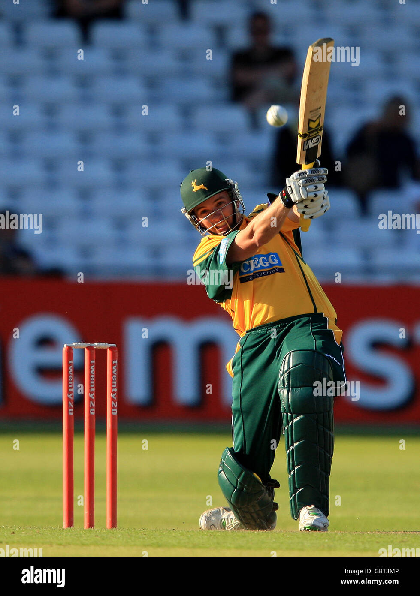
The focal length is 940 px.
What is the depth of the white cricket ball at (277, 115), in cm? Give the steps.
Opposite edges: (265, 117), (288, 117)
Real size ≈ 11.7 cm
Size in pixels = 288 - 265 = 23 px
Depth = focal length * real size / size in pixels = 940 * 11.7 / 23 = 478.2 cm
